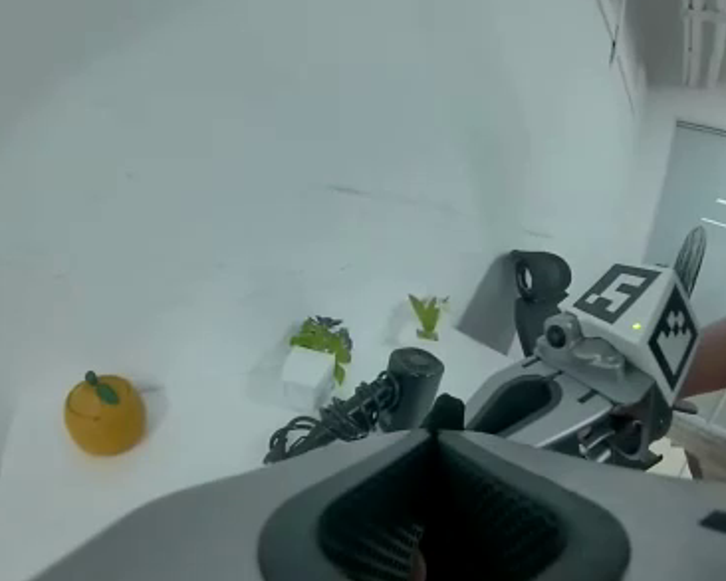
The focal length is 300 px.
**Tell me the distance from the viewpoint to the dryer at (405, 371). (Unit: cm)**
36.3 cm.

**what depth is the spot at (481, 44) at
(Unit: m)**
0.508 m.

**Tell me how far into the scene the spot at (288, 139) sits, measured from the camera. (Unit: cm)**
40.0 cm.

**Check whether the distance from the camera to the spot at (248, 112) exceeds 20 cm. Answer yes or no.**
Yes.

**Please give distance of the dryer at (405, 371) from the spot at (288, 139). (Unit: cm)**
35.2 cm.

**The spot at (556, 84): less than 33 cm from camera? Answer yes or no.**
No.

